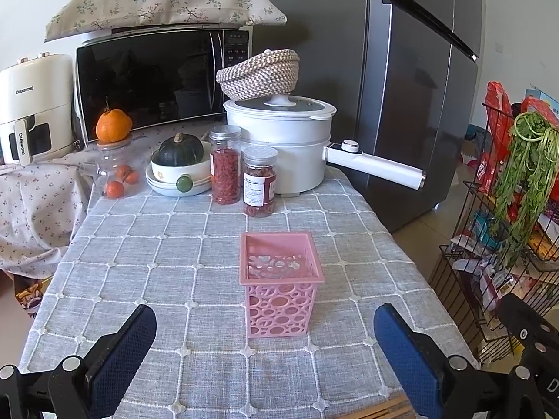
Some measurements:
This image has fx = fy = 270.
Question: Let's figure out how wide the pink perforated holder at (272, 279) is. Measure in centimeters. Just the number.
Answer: 6.9

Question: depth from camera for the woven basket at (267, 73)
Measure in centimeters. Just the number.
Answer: 44.5

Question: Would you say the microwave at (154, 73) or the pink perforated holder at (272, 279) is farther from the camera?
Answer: microwave

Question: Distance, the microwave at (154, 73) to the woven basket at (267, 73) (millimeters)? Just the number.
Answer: 301

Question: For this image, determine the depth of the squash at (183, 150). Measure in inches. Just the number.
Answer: 20.6

